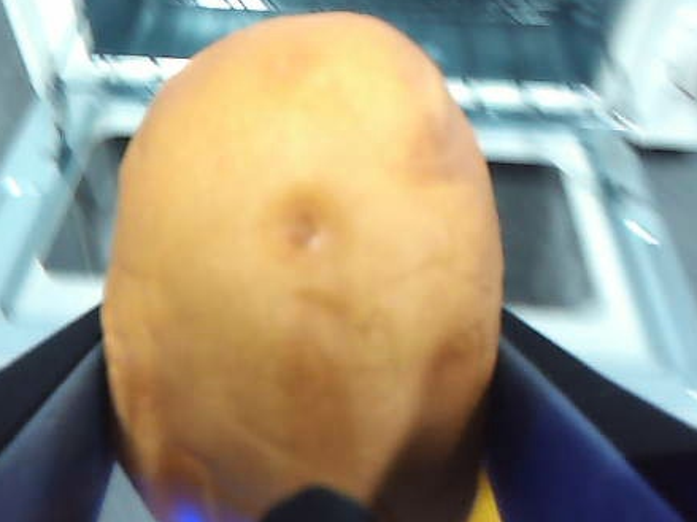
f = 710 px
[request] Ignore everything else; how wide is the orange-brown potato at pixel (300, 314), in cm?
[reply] ~5.2 cm.
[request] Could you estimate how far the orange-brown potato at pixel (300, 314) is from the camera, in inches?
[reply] ~3.2 in.
